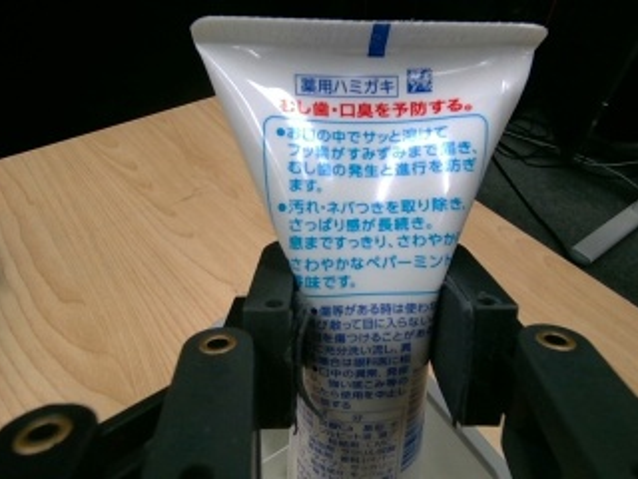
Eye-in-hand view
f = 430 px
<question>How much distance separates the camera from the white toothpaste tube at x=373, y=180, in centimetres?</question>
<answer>approx. 8 centimetres</answer>
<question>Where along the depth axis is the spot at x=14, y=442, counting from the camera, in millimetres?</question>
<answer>approx. 52 millimetres</answer>
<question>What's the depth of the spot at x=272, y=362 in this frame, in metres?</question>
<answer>approx. 0.07 metres</answer>
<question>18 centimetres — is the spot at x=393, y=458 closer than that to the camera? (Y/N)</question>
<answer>Y</answer>
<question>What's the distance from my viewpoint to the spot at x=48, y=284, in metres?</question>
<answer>approx. 0.33 metres</answer>
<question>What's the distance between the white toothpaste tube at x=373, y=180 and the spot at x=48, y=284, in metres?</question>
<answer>approx. 0.34 metres</answer>
